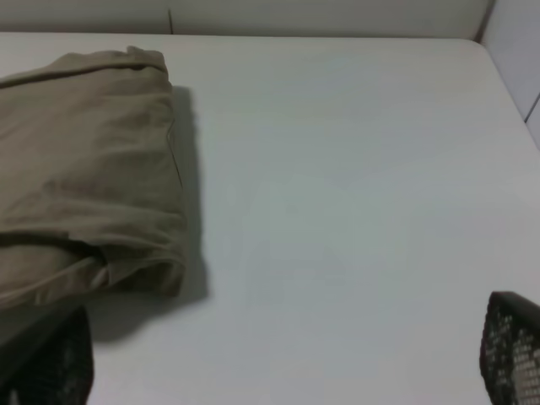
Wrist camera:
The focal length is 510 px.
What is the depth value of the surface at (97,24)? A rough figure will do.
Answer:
Roughly 65 centimetres
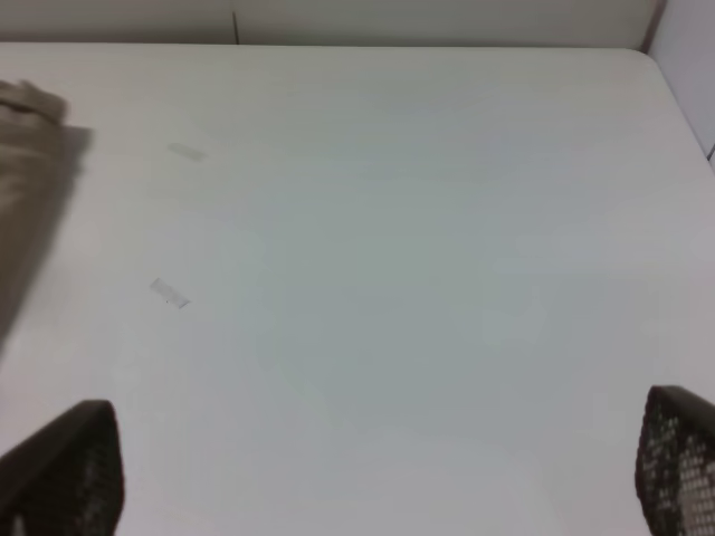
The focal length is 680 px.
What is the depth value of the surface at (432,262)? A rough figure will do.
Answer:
Roughly 43 centimetres
